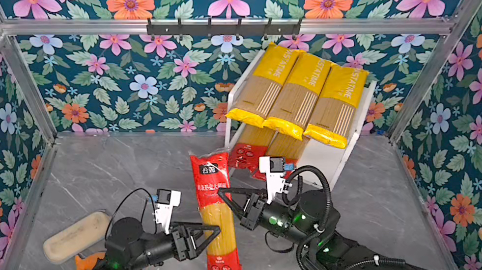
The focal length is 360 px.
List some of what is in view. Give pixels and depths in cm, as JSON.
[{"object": "black hook rail", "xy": [269, 28], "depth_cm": 93.6}]
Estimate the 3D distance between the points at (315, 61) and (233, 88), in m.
0.233
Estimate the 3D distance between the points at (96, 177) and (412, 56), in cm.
100.5
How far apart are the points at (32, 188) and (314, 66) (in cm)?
92.3
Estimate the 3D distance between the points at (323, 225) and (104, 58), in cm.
78.6
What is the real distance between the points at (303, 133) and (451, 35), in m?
0.564
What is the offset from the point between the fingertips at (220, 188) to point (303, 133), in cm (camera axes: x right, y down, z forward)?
17.4, -11.5, 1.2
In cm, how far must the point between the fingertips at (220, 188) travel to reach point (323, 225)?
23.0
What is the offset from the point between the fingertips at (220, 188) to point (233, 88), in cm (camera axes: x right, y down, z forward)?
3.2, -22.5, 8.8
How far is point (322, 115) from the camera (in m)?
0.776
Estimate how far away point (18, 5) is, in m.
0.919
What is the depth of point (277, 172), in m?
0.682
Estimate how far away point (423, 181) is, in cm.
112.6
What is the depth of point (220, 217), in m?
0.739
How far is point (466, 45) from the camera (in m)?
0.933
